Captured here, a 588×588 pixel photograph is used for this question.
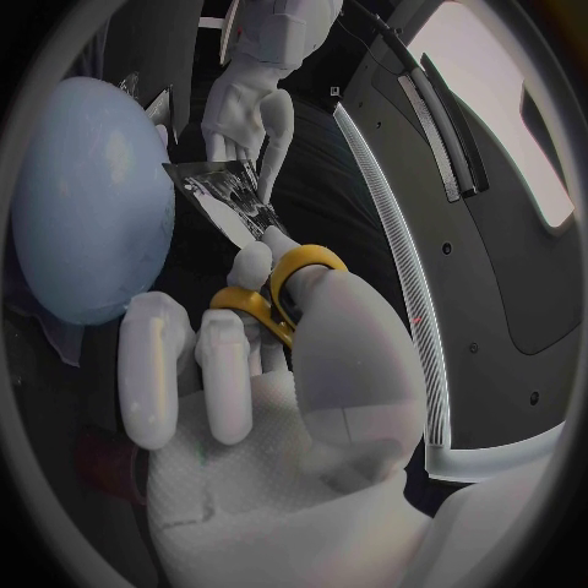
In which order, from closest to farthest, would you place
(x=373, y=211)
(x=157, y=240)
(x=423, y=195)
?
(x=157, y=240), (x=423, y=195), (x=373, y=211)

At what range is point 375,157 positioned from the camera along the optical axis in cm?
146.4

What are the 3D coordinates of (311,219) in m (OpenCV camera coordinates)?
(0.145, -0.373, 1.002)

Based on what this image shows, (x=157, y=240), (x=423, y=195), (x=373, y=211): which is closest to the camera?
(x=157, y=240)

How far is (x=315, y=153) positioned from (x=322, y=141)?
371mm

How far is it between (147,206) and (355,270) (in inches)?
43.72

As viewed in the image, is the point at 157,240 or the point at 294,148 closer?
the point at 157,240

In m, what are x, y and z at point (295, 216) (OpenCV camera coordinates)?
(0.042, -0.370, 0.948)

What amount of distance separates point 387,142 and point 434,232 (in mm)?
968

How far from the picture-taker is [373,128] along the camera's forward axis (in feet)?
4.748

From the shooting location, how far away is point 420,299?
43.00 inches

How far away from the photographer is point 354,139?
172.2 centimetres

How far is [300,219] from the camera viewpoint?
95.7 cm

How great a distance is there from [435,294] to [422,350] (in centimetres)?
37.5

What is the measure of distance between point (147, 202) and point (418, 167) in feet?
5.860

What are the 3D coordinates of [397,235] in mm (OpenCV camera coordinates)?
(994, -423, 1290)

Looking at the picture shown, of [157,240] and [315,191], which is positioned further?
[315,191]

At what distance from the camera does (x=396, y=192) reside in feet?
4.185

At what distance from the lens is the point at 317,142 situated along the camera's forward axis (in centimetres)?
144.3

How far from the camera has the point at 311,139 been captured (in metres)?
1.417

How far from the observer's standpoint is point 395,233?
131.3 cm

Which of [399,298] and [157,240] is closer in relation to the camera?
[157,240]

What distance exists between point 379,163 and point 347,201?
0.708 m
